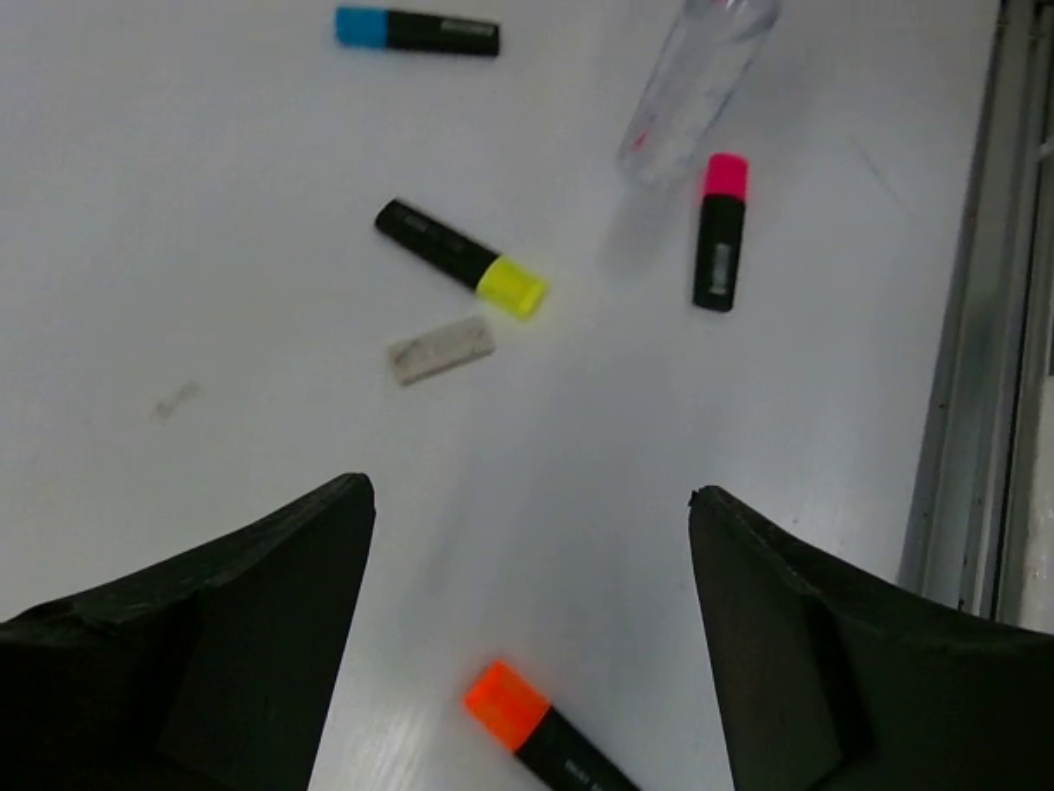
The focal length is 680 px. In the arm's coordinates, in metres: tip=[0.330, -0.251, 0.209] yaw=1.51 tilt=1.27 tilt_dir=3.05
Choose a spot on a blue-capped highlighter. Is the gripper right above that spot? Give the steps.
Blue-capped highlighter: pixel (359, 26)
Spot straight below the gripper: (500, 608)
Gap right in the picture ≈ -0.104 m
Gap up in the picture ≈ 0.352 m
Picture right, in the arm's axes = (cos(yaw), sin(yaw)) = (cos(1.51), sin(1.51)) = (0.061, 0.998)
Picture up, in the arm's axes = (-sin(yaw), cos(yaw)) = (-0.998, 0.061)
Move = gap right × picture right + gap up × picture up = -0.104 × (0.061, 0.998) + 0.352 × (-0.998, 0.061) = (-0.358, -0.082) m
New position = tip + move = (0.330, -0.251) + (-0.358, -0.082) = (-0.028, -0.333) m
Length of the move = √((-0.358)² + (-0.082)²) = 0.367 m
Lined up (within 0.02 m)? 0.367 ≥ 0.02, so no
